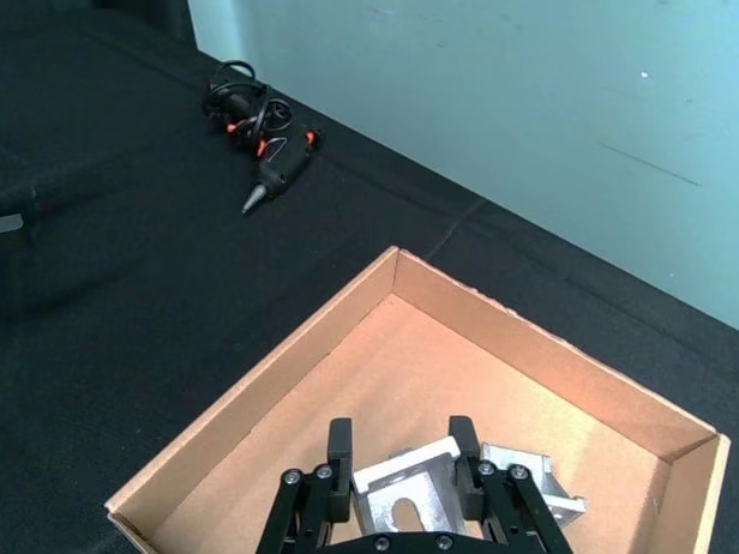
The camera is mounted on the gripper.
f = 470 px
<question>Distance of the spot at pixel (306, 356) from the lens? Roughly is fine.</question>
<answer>0.26 m.</answer>
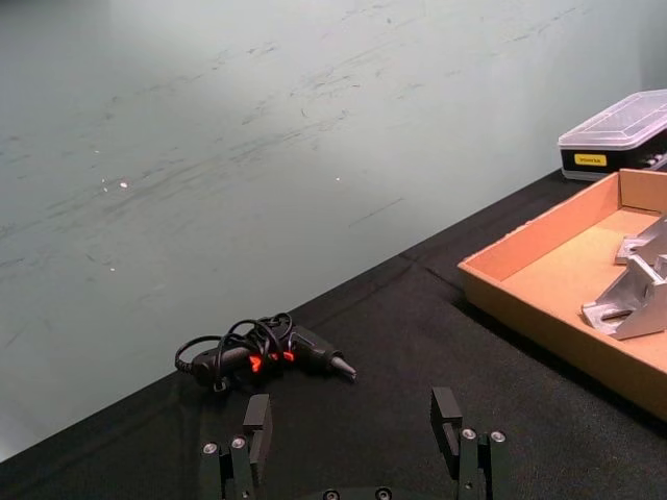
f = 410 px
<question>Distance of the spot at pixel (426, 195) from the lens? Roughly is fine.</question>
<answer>0.80 m.</answer>
